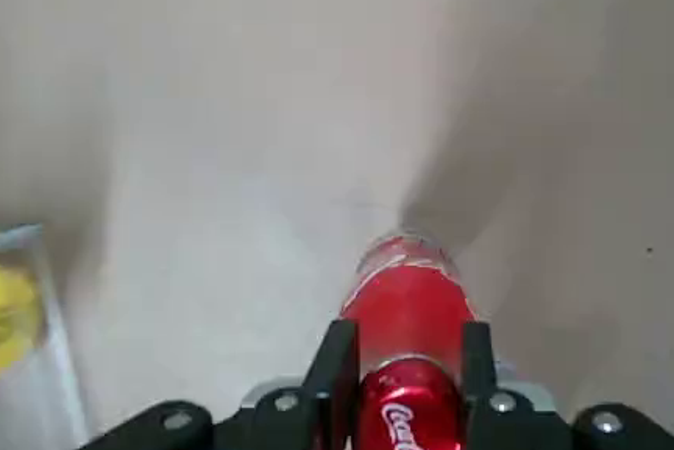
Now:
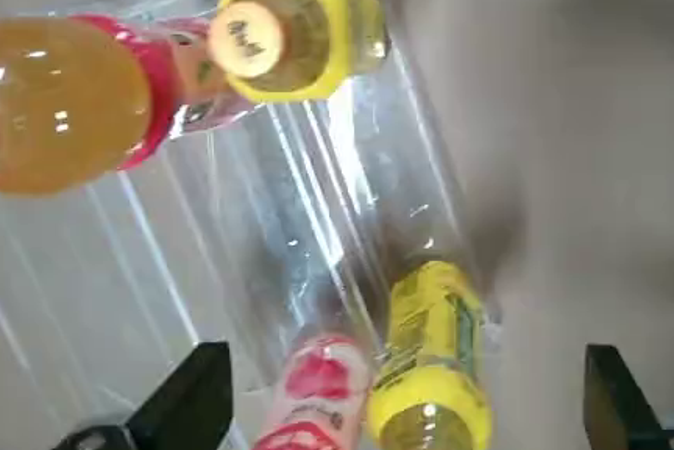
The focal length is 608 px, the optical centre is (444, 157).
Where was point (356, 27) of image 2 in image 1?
out of view
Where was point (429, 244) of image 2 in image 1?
out of view
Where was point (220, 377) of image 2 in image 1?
on the gripper
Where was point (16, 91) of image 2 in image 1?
out of view
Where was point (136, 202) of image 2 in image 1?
out of view
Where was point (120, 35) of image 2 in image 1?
out of view
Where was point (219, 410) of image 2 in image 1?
on the gripper
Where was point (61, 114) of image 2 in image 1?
out of view
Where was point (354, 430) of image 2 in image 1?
out of view
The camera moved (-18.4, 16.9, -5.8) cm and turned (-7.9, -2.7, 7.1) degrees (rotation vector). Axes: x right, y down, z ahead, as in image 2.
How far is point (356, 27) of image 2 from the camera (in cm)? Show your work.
Match in image 1: out of view, so can't triangulate
Depth ≈ 30.7 cm
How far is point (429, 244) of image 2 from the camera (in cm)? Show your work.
Match in image 1: out of view, so can't triangulate
Depth ≈ 48.1 cm
